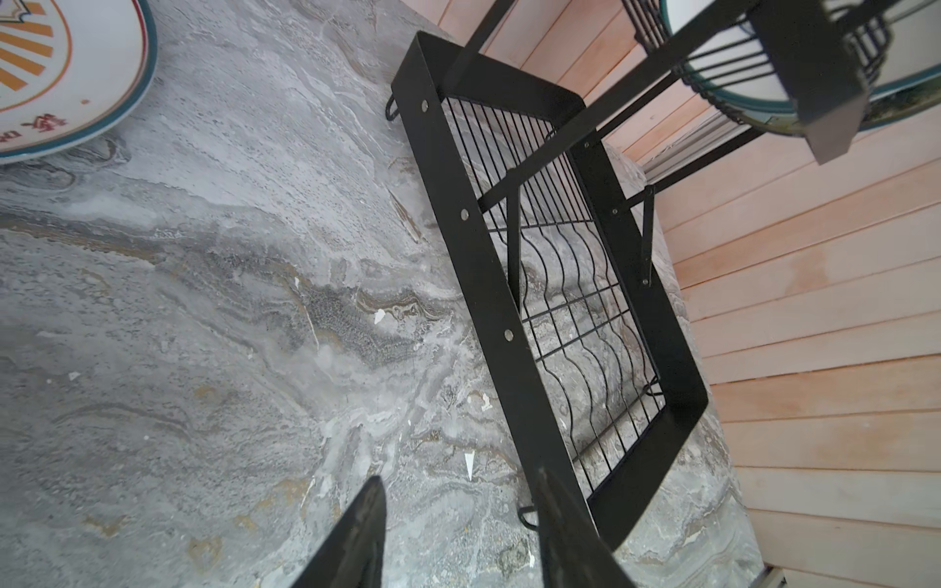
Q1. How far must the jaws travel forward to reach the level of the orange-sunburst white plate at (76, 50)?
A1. 0.181 m.

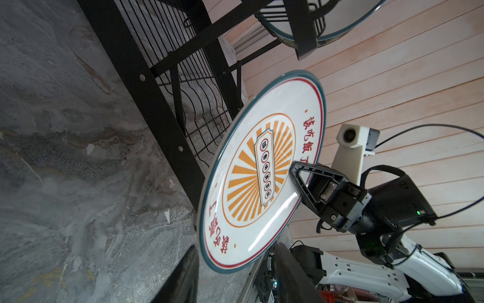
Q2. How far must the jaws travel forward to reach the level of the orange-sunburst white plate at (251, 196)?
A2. 0.085 m.

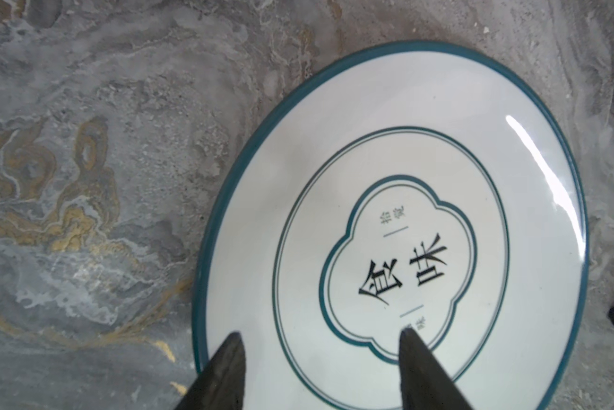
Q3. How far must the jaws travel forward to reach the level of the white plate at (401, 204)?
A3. 0.072 m.

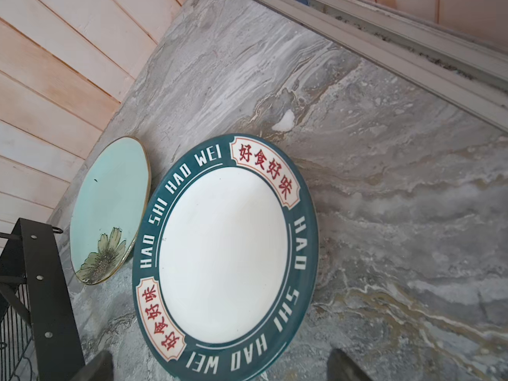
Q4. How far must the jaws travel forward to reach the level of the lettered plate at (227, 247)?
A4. 0.141 m.

